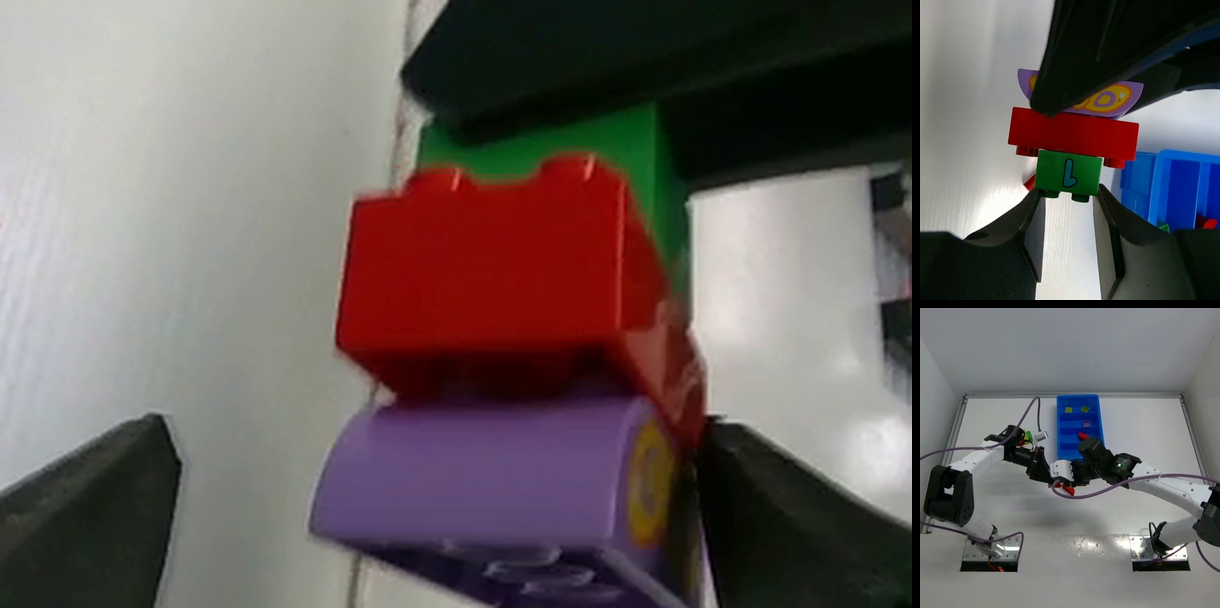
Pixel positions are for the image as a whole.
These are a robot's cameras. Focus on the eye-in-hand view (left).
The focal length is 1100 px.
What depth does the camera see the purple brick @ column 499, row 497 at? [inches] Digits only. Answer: 4.2
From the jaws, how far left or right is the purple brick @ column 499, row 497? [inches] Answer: right by 0.3
